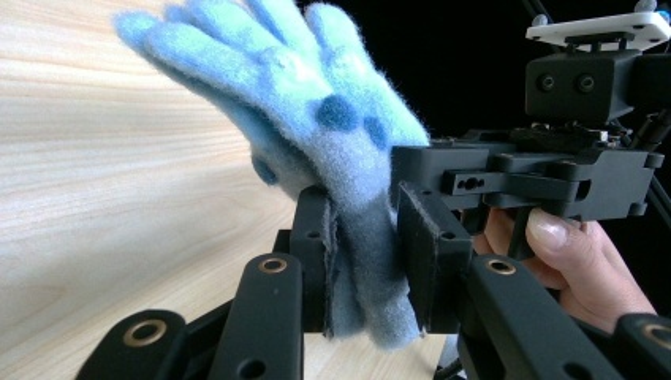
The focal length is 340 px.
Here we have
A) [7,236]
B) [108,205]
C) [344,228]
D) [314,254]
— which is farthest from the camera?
[108,205]

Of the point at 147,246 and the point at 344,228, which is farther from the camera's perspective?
the point at 147,246

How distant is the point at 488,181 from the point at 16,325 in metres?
0.200

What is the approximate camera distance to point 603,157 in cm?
13.3

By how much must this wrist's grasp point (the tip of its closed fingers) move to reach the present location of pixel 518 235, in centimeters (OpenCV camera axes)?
(7.5, 1.3, 4.6)

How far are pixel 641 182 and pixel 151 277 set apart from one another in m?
0.246

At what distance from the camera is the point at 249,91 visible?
0.280 feet

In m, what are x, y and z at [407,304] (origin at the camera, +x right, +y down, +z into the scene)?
(0.021, 0.033, 0.099)

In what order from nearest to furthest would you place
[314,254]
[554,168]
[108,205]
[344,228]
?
[314,254], [344,228], [554,168], [108,205]

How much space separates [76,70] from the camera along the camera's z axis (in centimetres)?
22.0

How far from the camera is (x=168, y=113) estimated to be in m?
0.260

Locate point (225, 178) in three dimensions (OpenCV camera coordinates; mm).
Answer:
(-88, -10, 273)

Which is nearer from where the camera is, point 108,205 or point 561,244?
point 561,244

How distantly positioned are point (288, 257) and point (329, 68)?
5.9cm

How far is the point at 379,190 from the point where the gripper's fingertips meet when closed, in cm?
1.7

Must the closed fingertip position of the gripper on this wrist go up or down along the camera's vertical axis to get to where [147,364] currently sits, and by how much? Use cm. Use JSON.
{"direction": "down", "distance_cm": 1.8}

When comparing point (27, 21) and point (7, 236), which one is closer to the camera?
point (7, 236)

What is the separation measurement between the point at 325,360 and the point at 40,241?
19.7 cm

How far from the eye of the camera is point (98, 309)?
0.558ft

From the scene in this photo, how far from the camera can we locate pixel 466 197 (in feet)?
0.389

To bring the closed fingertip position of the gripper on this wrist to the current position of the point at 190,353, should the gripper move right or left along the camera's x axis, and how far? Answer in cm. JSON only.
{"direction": "left", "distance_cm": 3.5}

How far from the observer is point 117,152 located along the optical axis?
0.215 meters

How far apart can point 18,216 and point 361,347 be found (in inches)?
9.98

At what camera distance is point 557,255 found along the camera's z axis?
0.151 metres

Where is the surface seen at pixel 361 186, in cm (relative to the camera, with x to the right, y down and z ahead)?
(0.7, -0.1, 9.6)

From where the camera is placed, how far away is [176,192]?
0.234m

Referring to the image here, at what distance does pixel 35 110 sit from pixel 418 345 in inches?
14.72
